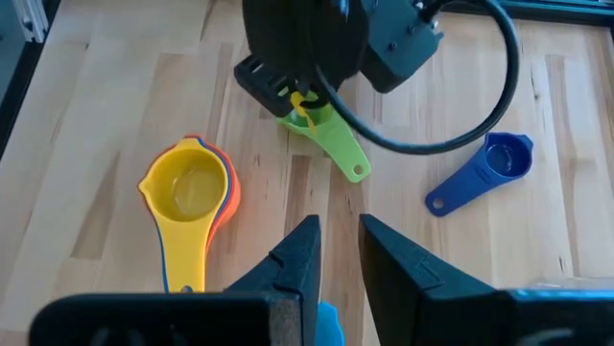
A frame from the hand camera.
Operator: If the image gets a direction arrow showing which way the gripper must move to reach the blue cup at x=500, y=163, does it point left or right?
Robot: Right.
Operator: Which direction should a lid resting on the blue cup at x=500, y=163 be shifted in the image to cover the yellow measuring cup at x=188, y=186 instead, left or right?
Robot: Left.
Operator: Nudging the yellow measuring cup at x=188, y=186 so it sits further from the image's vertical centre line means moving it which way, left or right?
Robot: Left.
